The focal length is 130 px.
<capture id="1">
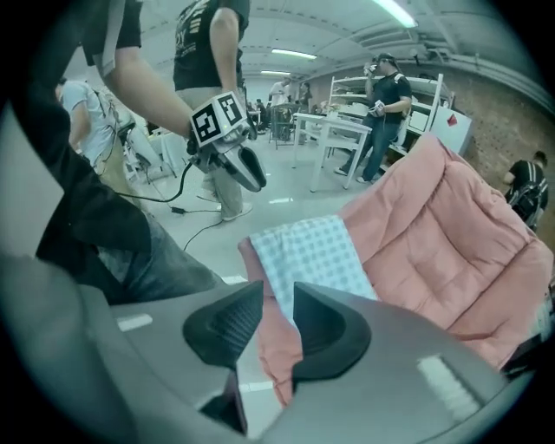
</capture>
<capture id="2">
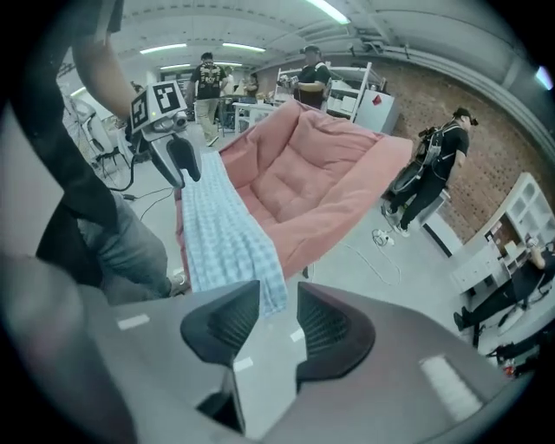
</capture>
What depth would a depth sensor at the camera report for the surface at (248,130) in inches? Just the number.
22.0
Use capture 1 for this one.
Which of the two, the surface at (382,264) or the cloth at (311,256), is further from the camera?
surface at (382,264)
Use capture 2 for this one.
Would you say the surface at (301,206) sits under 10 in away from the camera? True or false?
False
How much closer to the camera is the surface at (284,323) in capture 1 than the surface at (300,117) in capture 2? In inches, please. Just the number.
11.3
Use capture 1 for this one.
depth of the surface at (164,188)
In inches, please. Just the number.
58.1
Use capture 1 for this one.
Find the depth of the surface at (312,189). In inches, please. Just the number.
57.8
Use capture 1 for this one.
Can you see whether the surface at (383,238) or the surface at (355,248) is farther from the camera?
surface at (383,238)
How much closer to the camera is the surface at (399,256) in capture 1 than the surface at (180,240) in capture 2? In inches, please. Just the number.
4.2
